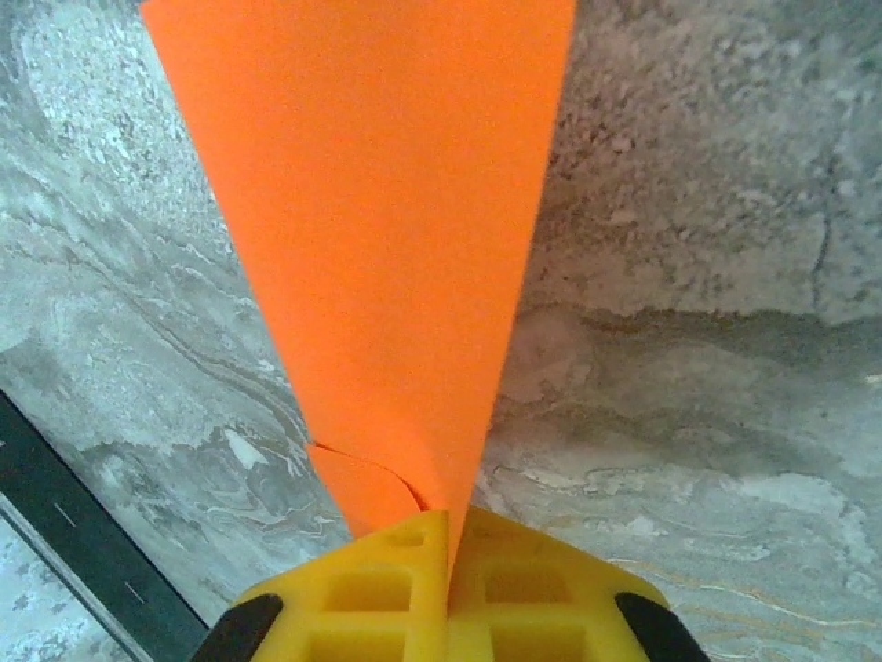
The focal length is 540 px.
Q1. I need to point straight at the orange sheet at <372, 134>. How much left/right, how much up/down?
A1. 1.1cm to the left and 6.4cm up

Q2. Compute the distance along the gripper's forward axis from the finger tips to the orange sheet at <372, 134>.
A2. Roughly 1.5cm

